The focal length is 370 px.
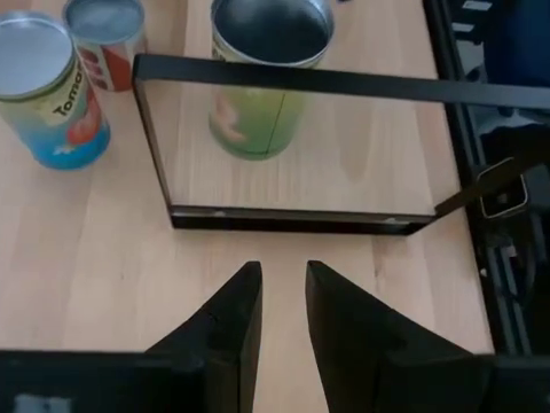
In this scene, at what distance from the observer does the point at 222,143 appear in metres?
0.279

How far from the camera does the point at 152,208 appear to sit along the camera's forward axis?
0.976 ft

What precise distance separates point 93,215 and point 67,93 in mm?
98

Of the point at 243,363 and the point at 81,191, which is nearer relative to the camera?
the point at 243,363

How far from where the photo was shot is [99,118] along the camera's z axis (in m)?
0.285

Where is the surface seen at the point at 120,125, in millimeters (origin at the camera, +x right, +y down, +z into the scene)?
(-137, -72, 319)

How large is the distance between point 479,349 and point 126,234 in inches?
11.64

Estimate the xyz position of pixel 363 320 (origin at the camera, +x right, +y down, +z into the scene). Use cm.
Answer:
(1.6, 2.1, 7.0)

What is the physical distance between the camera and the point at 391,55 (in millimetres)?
344

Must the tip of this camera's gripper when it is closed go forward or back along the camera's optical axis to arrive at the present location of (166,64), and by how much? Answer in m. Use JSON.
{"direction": "forward", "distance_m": 0.023}

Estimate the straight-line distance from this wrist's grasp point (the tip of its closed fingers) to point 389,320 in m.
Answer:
0.044

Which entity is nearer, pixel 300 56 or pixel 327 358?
pixel 327 358

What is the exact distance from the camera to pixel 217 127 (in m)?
0.275

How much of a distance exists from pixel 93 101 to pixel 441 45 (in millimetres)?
367

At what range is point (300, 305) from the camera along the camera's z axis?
0.953 feet

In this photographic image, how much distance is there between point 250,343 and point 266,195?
0.665 feet

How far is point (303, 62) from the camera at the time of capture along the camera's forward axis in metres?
0.197

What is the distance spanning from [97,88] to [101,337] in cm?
21.9

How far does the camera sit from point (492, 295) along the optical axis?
325 millimetres

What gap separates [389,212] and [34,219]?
0.894ft

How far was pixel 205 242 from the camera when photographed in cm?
29.4

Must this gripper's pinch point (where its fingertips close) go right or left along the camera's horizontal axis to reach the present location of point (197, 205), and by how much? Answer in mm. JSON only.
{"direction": "left", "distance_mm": 57}

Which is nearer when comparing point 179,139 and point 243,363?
point 243,363

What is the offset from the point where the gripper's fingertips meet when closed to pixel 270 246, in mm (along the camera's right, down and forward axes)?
(-6, 12, 194)

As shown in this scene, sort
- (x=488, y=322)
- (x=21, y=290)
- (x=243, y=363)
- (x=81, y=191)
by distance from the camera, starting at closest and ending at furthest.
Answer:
(x=243, y=363)
(x=21, y=290)
(x=81, y=191)
(x=488, y=322)

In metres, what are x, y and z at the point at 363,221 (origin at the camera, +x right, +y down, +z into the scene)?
(0.070, 0.012, 0.300)

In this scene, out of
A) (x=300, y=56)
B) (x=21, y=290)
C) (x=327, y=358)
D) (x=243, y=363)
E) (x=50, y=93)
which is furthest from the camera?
(x=21, y=290)
